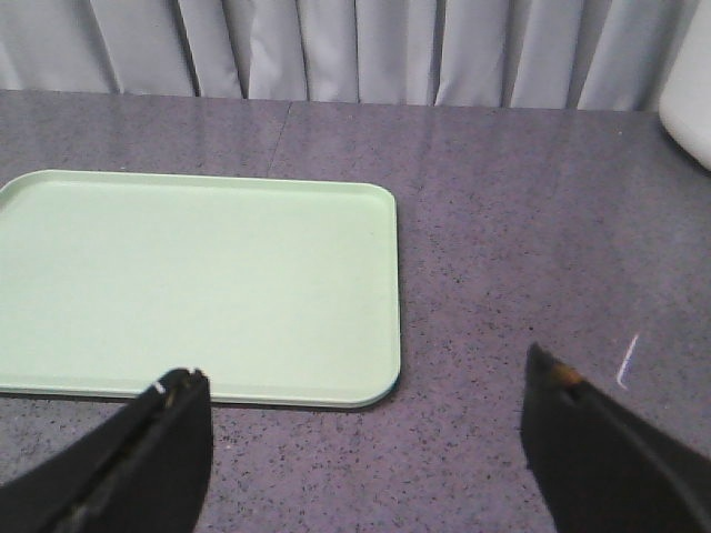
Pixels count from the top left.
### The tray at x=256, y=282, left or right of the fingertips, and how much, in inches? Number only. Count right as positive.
-3

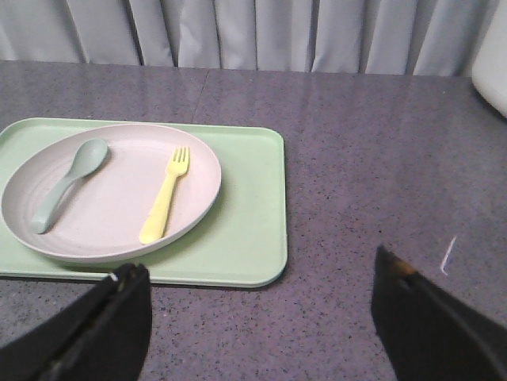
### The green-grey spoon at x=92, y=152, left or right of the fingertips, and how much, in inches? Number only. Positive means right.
-8

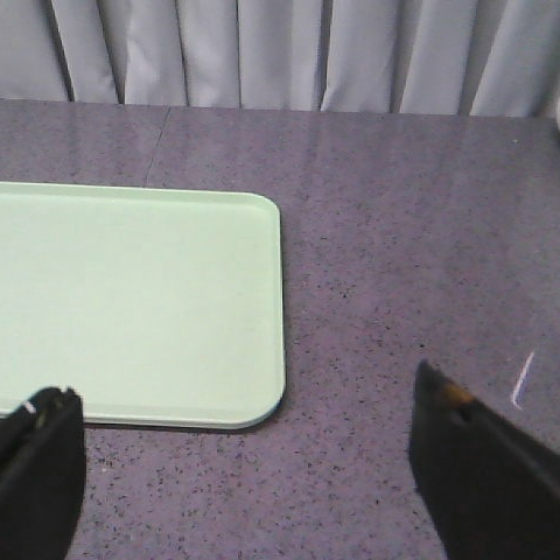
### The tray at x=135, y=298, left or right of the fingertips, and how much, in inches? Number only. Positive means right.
-3

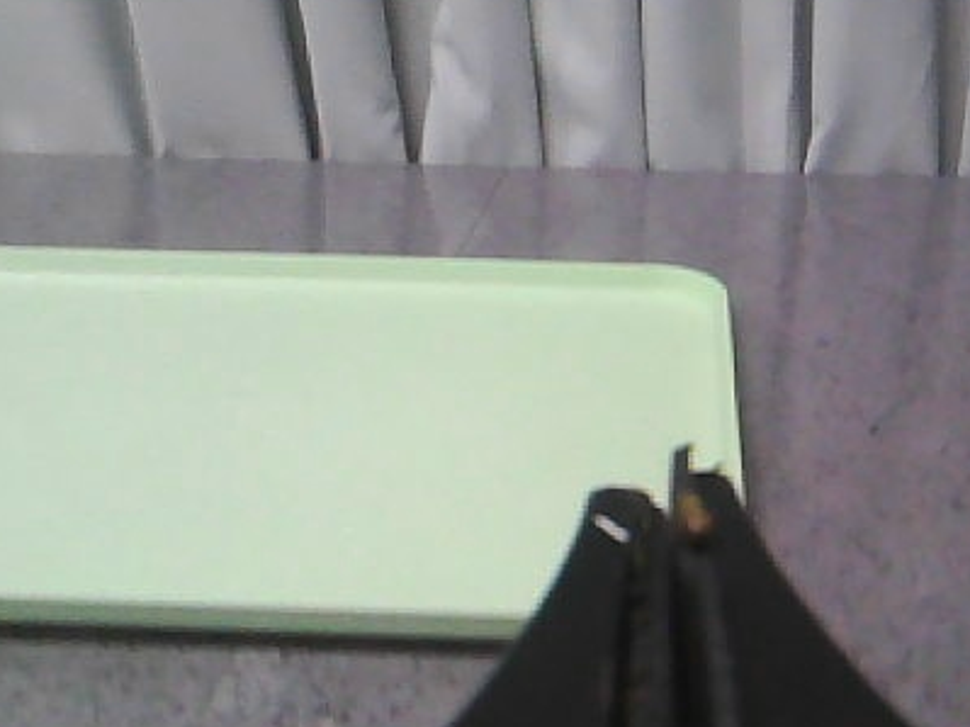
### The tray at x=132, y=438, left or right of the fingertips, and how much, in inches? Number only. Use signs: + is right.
-7

